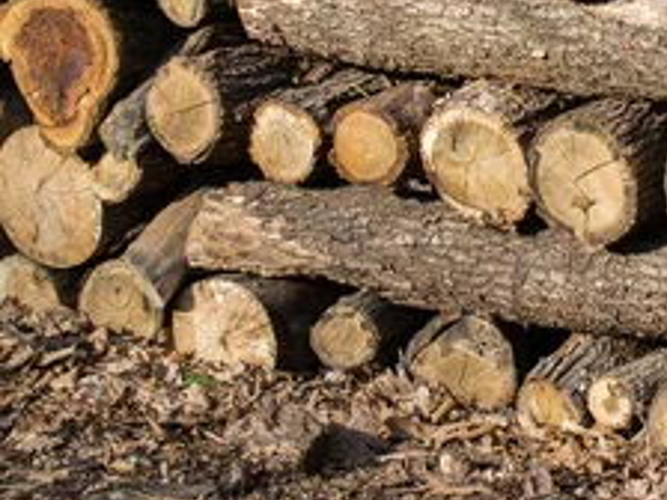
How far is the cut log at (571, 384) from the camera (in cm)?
531.2
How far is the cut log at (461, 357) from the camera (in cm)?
548.4
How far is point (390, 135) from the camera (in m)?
5.562
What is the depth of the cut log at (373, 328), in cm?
568.0
